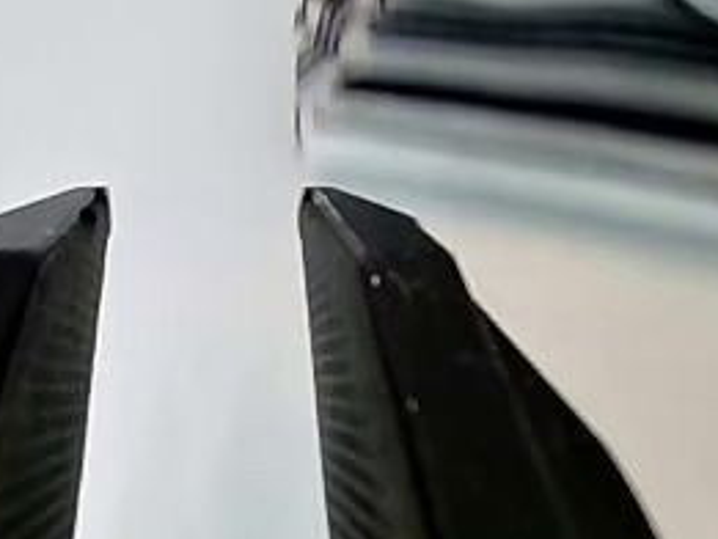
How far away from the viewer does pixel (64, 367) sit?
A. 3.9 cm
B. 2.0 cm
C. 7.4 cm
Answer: C
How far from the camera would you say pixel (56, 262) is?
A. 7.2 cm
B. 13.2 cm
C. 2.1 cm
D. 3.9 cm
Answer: A
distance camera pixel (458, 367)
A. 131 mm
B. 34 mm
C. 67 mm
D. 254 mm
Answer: C
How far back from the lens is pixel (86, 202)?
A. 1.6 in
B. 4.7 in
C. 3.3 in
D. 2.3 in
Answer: C
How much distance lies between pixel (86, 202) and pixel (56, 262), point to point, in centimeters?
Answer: 1.4 cm
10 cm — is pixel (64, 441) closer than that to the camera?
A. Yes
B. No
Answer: A
